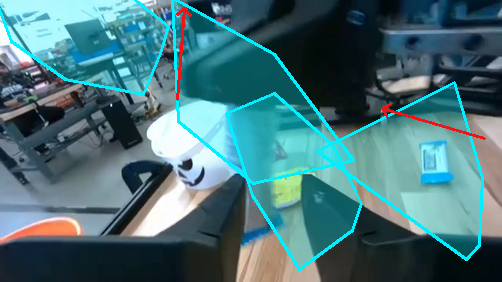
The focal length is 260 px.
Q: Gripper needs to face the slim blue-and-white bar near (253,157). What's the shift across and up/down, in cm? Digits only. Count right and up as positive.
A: (-1.0, 1.2)
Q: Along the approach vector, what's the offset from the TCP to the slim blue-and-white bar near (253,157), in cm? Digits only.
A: 0.6
